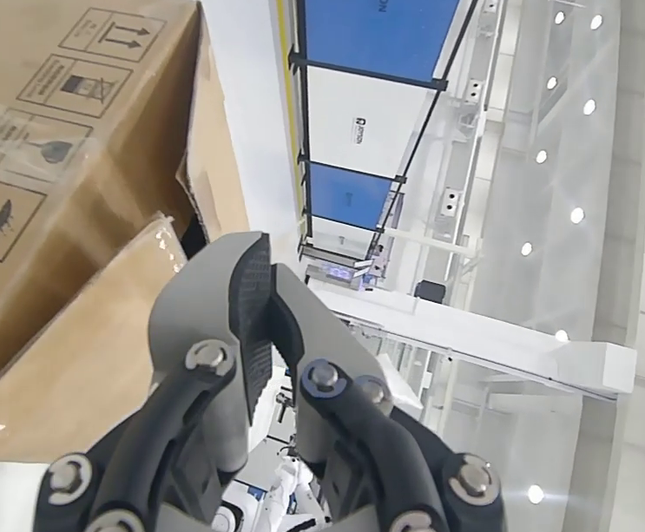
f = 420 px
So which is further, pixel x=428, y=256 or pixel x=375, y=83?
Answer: pixel x=428, y=256
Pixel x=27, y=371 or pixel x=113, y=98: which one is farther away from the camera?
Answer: pixel x=113, y=98
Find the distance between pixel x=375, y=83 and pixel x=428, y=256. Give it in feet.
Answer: 20.2
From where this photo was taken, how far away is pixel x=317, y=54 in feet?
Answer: 9.9
